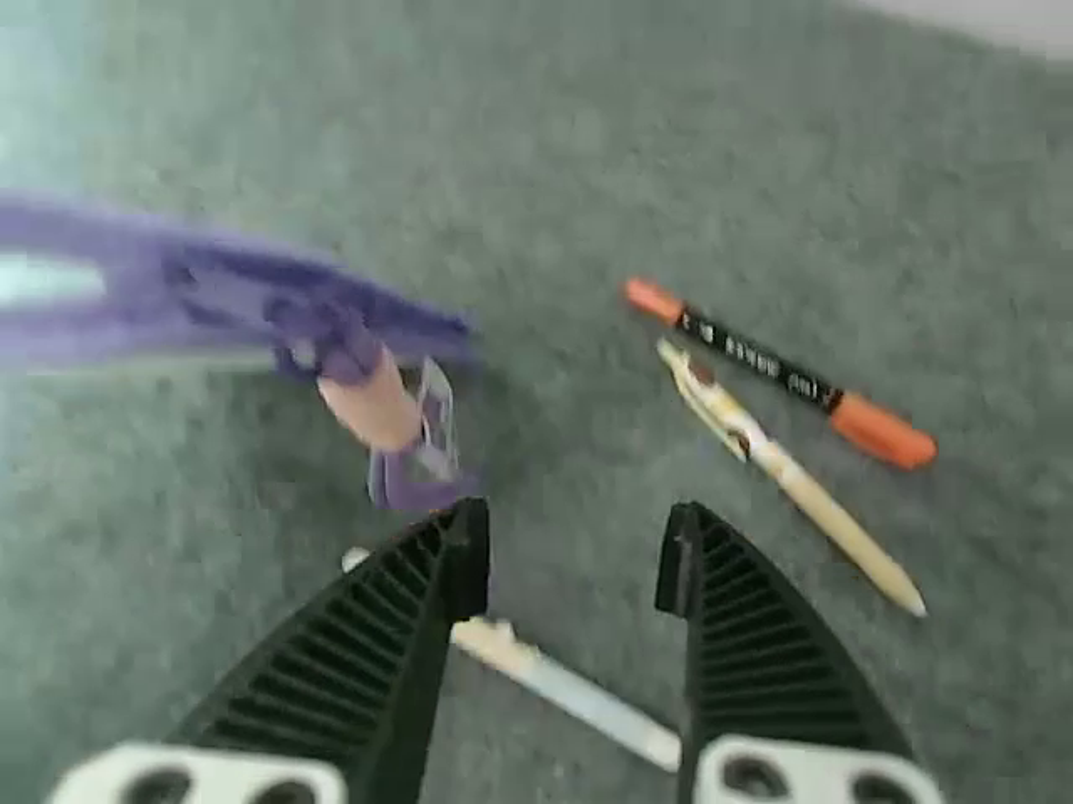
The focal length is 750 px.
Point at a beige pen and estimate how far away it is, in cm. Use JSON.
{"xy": [788, 478], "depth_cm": 29.6}
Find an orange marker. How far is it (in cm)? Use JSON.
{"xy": [780, 374], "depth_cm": 30.9}
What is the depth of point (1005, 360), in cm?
32.2
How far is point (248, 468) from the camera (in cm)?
30.4
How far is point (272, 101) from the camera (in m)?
0.370
